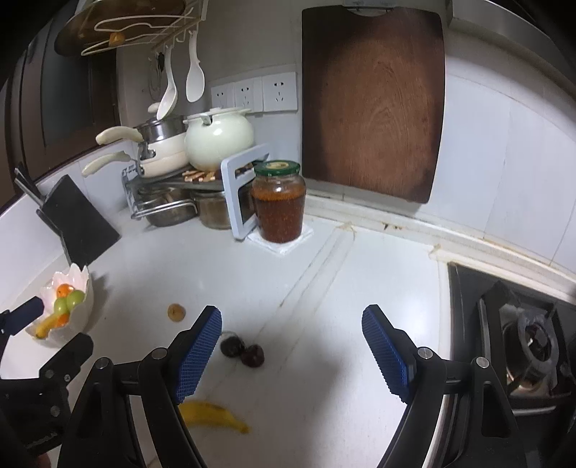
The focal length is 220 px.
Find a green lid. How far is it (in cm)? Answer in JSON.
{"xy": [269, 168], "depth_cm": 36.2}
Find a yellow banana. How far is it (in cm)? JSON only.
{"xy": [205, 413], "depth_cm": 16.0}
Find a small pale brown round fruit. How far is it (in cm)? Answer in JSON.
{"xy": [176, 312], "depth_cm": 27.4}
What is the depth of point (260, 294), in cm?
32.8
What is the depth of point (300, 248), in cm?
42.1
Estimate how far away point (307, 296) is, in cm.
32.1
